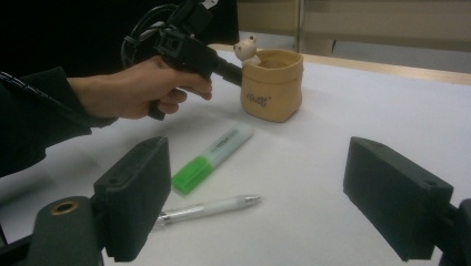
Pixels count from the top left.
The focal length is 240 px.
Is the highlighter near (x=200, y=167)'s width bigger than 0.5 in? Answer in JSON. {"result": true}
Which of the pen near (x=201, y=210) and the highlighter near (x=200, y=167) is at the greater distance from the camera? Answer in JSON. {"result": "highlighter"}
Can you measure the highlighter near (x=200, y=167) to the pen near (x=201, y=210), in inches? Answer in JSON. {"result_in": 2}
